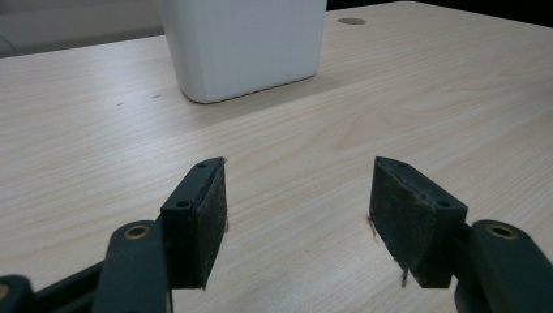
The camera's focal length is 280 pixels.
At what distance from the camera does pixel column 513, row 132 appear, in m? ~0.227 m.
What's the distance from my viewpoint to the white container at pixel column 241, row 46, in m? ~0.237 m.
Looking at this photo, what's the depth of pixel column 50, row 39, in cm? ~124.8 cm.
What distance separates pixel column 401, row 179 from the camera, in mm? ~83 mm.
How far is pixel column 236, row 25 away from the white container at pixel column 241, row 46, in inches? ~0.7 in.
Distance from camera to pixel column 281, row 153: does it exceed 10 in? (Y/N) N.
